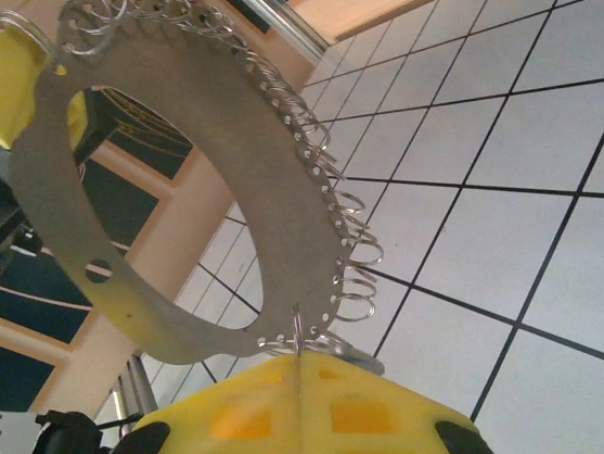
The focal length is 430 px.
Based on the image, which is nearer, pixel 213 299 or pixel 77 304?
pixel 213 299

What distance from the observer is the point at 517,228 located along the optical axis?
1.050 ft

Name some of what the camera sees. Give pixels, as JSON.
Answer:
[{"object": "keyring", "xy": [238, 105]}]

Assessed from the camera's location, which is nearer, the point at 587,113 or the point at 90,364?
the point at 587,113

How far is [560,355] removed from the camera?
0.837 ft

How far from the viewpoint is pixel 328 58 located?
0.83 meters

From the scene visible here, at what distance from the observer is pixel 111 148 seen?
2.477ft

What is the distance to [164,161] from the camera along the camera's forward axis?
0.80 meters

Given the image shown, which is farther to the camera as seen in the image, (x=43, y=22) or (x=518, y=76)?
(x=43, y=22)

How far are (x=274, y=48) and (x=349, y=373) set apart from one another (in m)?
0.89

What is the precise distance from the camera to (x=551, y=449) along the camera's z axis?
0.24 metres

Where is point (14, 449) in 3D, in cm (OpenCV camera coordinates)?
(-29.6, 22.9, 43.5)

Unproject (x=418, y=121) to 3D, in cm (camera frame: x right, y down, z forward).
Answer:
(13.2, -12.0, 48.8)

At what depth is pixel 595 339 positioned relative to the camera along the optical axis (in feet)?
0.81

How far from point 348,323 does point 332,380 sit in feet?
1.11

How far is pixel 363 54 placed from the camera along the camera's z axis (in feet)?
2.29

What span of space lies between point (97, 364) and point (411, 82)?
728 mm

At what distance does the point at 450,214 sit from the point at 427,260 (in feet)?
0.15
